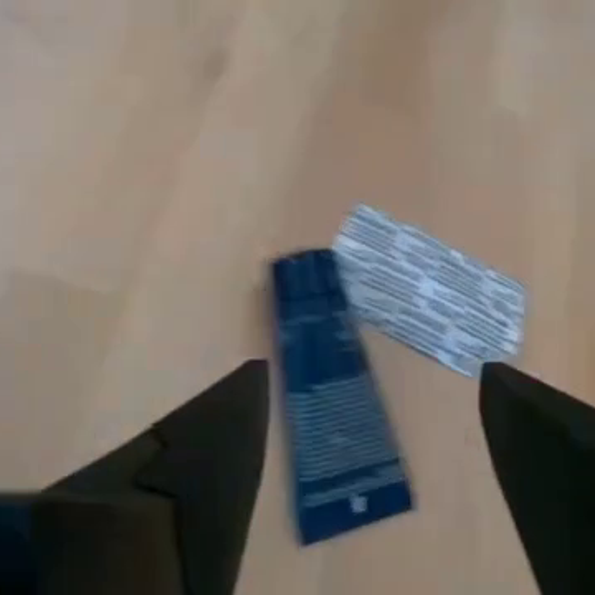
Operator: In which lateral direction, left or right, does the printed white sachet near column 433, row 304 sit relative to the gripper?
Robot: From what I can see, right.
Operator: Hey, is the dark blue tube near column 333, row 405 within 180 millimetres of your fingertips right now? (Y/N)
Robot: Y
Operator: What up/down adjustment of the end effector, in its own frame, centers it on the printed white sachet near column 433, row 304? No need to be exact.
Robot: Go 3 centimetres down.
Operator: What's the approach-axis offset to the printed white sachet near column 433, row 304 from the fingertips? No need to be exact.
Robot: Around 12 centimetres forward.
